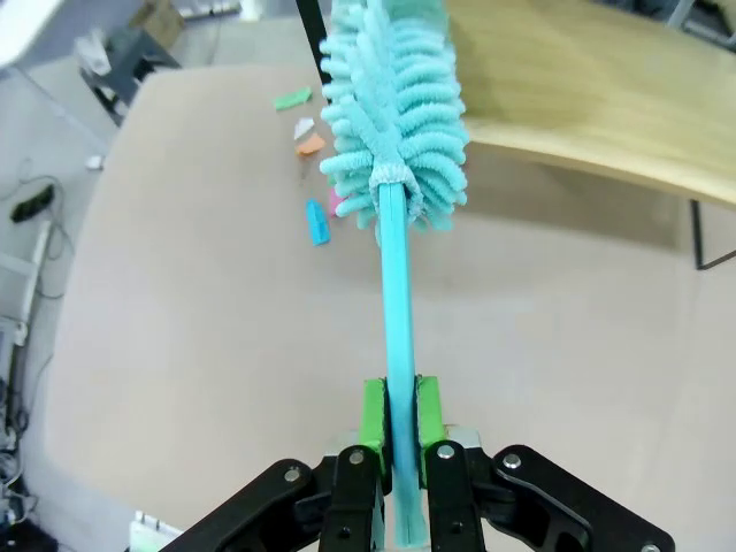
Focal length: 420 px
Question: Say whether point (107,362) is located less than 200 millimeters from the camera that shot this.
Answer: no

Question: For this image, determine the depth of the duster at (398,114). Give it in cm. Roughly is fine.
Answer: 15 centimeters from the camera.

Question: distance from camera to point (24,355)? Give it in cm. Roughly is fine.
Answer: It's 143 centimeters away.

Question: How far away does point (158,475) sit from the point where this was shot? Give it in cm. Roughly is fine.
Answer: Somewhere near 40 centimeters.

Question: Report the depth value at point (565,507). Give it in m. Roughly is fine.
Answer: Close to 0.08 meters.

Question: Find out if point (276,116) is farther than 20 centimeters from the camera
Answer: yes

